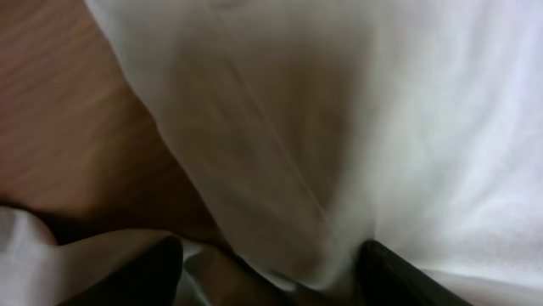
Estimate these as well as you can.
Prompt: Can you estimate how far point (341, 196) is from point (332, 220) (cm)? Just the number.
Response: 1

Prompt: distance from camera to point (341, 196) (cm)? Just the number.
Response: 9

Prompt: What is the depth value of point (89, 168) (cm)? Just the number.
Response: 9

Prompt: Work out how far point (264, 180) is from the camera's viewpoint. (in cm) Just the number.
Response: 10

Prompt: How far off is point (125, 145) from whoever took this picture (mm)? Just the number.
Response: 87

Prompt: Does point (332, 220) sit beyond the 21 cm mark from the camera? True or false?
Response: false

